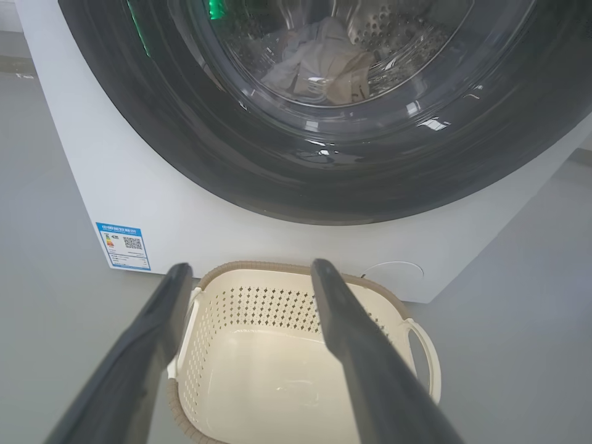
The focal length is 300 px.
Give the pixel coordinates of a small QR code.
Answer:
[133, 242]

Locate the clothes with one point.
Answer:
[319,71]

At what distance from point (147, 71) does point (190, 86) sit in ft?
0.126

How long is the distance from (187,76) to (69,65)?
0.112 metres

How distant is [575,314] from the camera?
0.637 m

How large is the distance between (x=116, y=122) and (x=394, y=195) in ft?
0.978

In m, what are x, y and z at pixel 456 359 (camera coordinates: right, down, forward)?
(0.250, 0.217, 0.504)

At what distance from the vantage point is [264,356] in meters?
0.449

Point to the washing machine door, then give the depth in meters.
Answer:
[298, 179], 0.319 meters

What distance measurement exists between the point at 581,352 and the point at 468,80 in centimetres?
56.7

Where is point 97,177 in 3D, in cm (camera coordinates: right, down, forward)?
(-23.8, -5.3, 33.6)

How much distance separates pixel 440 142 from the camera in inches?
12.28

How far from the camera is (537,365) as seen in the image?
528mm

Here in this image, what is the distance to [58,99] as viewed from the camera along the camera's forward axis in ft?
0.884

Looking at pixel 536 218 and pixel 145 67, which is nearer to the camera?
pixel 145 67

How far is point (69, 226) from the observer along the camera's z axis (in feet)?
1.709

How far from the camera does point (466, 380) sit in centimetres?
48.2

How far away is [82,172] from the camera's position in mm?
330

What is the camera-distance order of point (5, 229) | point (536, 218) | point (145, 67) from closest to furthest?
point (145, 67), point (5, 229), point (536, 218)

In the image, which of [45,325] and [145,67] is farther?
[45,325]
